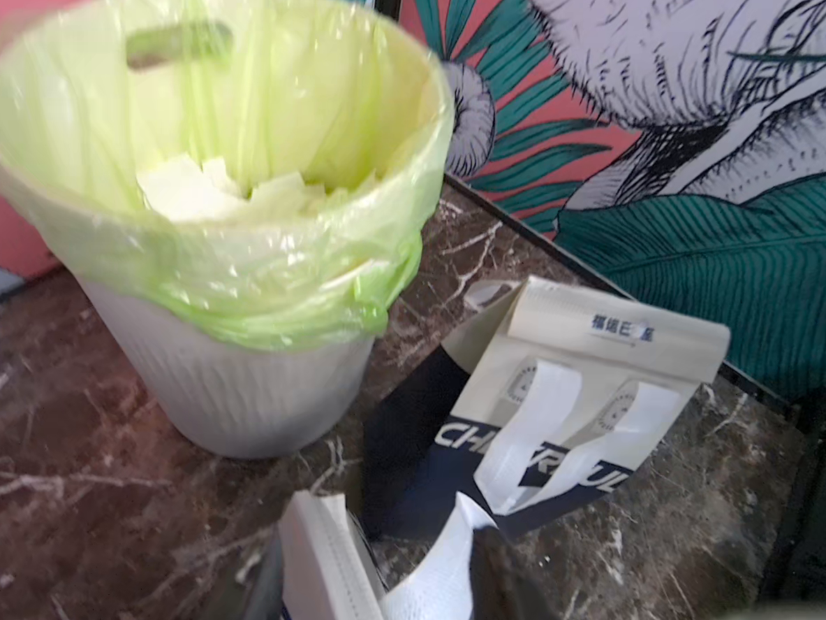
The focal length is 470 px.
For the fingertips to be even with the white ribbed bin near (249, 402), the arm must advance 20.5 cm.
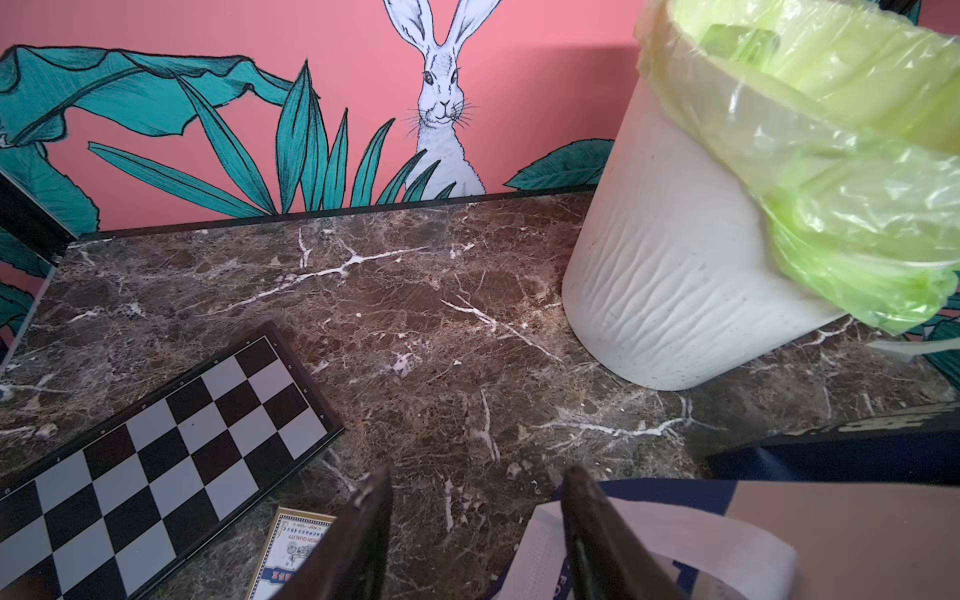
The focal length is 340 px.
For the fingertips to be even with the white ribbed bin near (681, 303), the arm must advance 18.6 cm.
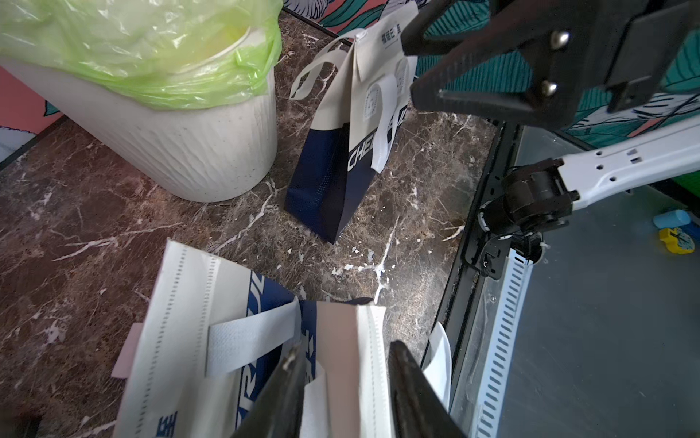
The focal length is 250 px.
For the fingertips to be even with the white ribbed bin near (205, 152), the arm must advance 22.7 cm.
